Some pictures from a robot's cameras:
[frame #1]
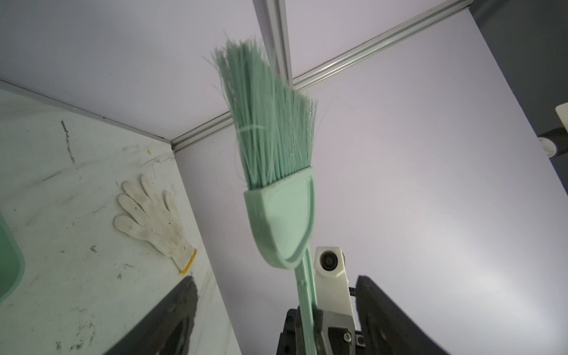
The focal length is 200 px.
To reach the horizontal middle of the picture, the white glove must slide right.
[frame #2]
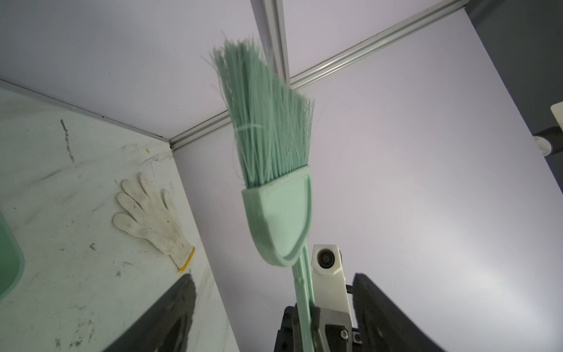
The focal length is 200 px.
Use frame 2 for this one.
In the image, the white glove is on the left.
